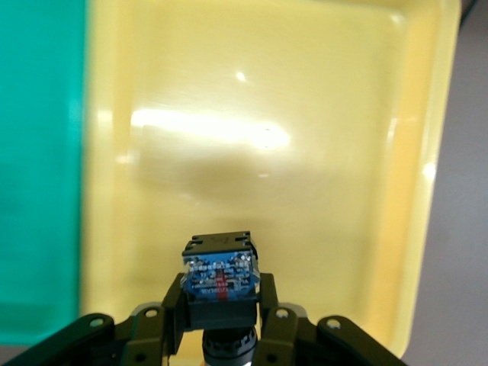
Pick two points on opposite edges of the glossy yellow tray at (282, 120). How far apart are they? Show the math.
Real size ≈ 26.8 cm
Opposite edges: (86, 164), (433, 177)
Size in the image = √((433 - 86)² + (177 - 164)²) = 347 px
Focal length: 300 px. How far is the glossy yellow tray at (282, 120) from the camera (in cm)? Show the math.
Distance = focal length × real size / size in the image = 300 × 26.8 / 347 = 23.2 cm
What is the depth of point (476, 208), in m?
0.270
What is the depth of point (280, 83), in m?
0.243
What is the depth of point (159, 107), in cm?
23.7
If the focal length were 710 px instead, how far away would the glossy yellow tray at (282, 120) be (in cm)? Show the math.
Distance = focal length × real size / size in the image = 710 × 26.8 / 347 = 54.8 cm
